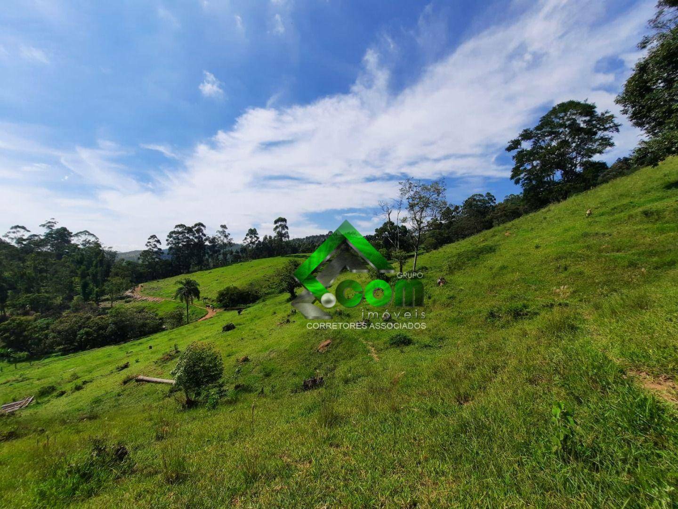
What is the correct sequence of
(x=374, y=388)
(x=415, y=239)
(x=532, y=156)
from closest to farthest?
(x=374, y=388) < (x=415, y=239) < (x=532, y=156)

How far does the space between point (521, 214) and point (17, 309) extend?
130 m

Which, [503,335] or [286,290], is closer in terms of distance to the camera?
[503,335]

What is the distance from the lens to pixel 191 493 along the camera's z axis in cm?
418

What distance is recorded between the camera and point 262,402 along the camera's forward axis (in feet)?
38.3

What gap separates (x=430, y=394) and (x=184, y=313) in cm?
6014

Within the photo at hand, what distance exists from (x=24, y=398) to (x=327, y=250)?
33.4 m

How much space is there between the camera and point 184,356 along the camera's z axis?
546 inches

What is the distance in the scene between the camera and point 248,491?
4047 millimetres

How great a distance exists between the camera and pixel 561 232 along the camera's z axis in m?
20.5

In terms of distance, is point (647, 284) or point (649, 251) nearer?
point (647, 284)

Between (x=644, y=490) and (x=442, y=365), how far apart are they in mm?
6845

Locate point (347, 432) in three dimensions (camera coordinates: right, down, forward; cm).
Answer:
(20, 410, 565)

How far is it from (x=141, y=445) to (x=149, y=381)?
17.3m

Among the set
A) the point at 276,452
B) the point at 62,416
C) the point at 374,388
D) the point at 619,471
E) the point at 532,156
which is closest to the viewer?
the point at 619,471

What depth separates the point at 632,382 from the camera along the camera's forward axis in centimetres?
405

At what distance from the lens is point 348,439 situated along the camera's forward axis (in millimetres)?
5316

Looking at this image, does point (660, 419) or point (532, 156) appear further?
point (532, 156)

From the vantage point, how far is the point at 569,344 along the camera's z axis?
20.4ft

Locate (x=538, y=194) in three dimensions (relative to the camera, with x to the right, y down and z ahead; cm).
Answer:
(3196, -962, 3931)

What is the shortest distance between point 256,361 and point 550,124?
163 ft

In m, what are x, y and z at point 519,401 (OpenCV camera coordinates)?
(3.56, 2.90, 4.85)

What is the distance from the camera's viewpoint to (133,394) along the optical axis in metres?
19.6
